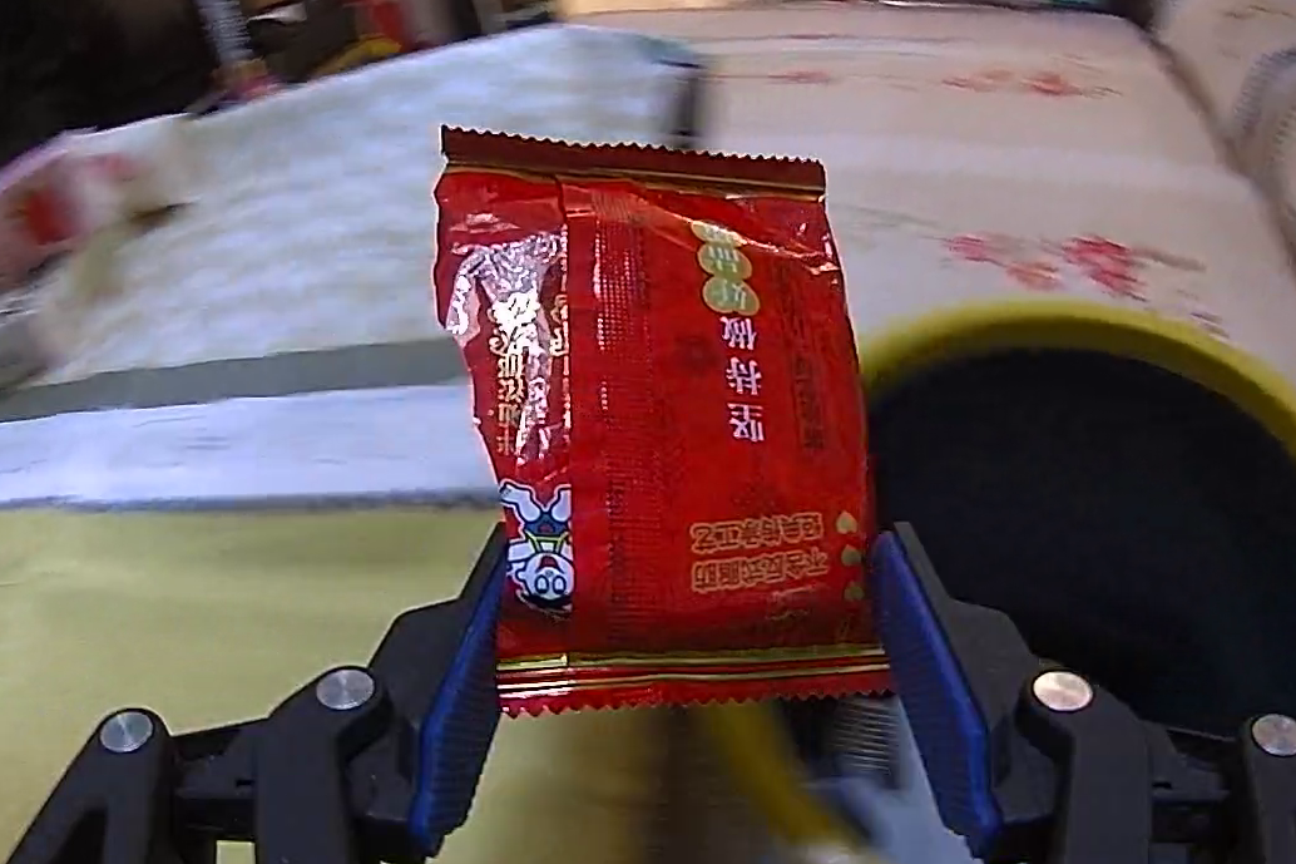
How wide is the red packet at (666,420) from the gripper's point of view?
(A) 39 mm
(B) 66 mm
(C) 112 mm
(B)
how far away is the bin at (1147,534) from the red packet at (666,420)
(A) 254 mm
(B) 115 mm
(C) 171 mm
(A)
